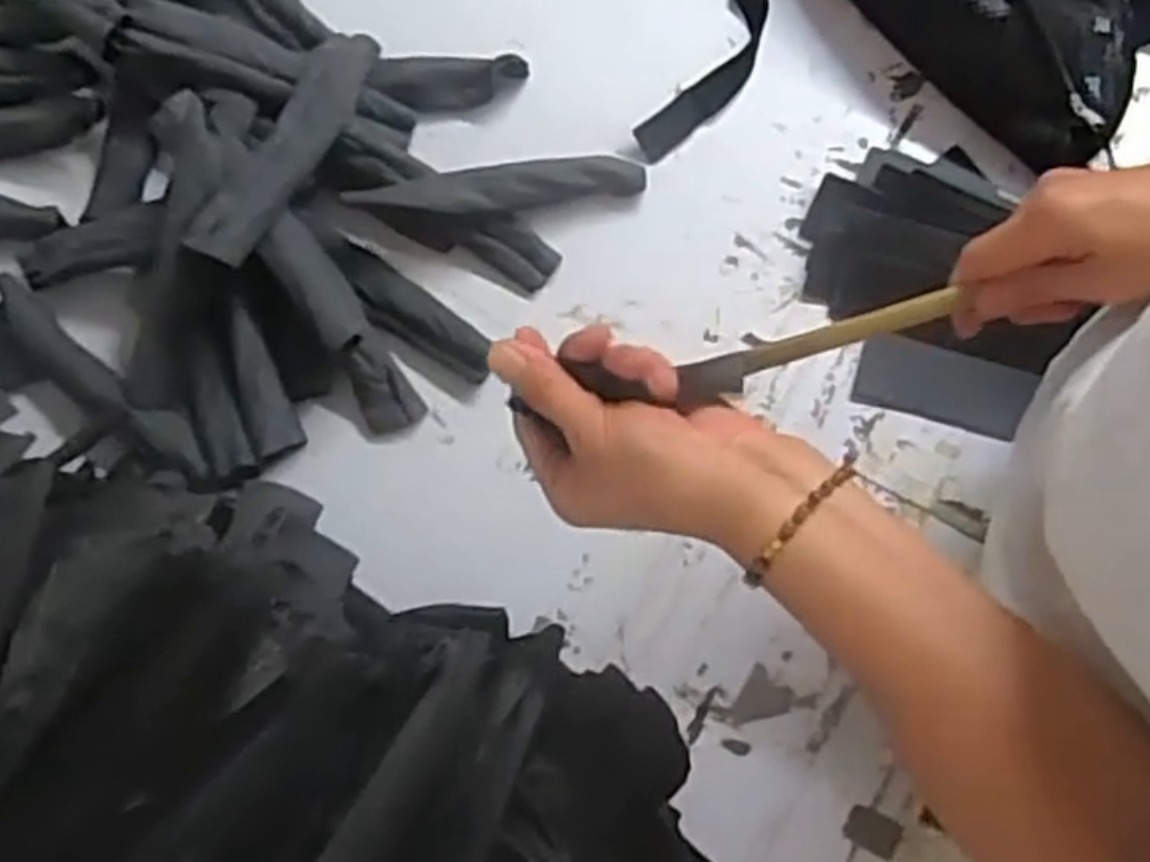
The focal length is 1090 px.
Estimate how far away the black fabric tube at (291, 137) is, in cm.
66.7
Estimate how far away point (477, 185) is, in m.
0.691
